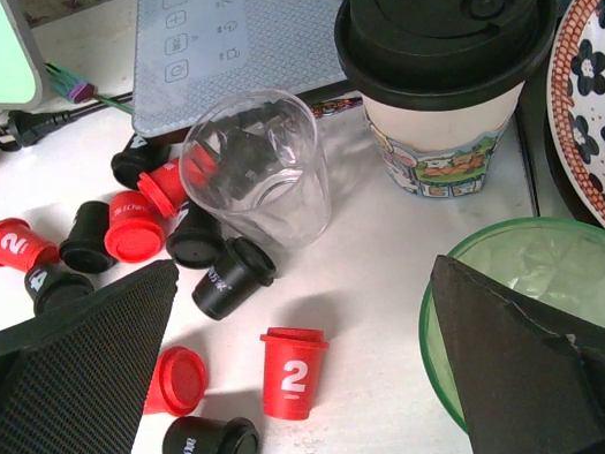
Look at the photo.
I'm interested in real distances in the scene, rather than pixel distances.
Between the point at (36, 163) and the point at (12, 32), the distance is 0.11 m.
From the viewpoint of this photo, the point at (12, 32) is 0.29 m away.
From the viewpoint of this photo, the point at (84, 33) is 0.43 m away.
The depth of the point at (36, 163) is 0.37 m.
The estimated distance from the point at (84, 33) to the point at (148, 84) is 0.19 m.
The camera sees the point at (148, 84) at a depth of 0.31 m.
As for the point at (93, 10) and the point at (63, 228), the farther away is the point at (93, 10).
